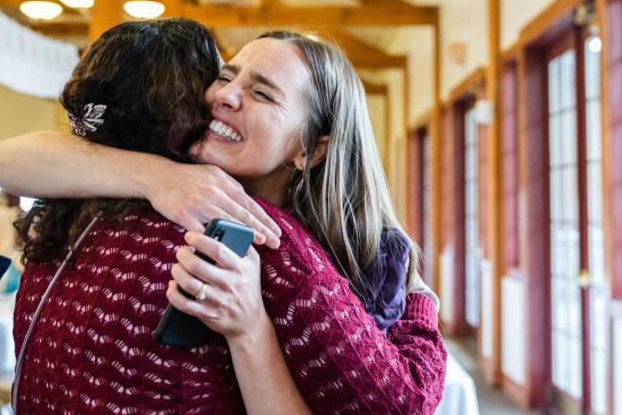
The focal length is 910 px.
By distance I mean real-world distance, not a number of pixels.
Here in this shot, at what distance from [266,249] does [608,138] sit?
347 centimetres

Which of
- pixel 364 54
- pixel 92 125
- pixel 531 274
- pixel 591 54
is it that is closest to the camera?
pixel 92 125

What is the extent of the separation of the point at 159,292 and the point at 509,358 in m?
5.84

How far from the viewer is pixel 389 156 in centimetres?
1499

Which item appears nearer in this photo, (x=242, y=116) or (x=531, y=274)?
(x=242, y=116)

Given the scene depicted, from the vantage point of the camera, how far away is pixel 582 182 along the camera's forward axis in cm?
518

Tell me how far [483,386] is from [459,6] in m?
3.39

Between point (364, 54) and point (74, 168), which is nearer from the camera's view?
point (74, 168)

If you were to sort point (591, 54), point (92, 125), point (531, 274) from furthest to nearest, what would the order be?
point (531, 274) > point (591, 54) > point (92, 125)

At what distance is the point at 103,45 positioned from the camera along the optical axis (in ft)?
3.64

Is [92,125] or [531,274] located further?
[531,274]

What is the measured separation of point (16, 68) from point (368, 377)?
5.52 meters

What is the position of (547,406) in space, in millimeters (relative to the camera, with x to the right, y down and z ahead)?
(1485, 1248, 5846)

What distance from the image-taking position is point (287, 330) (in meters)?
0.98

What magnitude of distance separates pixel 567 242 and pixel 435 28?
452 cm

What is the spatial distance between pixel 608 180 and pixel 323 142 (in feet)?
10.3

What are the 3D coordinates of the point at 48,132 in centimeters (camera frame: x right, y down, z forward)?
(-40, -12, 140)

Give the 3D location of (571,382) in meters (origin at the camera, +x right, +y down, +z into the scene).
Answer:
(1.53, 1.03, 5.47)

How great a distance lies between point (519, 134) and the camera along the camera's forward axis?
19.8ft

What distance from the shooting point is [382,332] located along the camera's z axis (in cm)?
111

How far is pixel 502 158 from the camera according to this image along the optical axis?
635 centimetres

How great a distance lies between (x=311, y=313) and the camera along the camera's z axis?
977 mm

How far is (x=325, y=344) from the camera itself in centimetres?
98
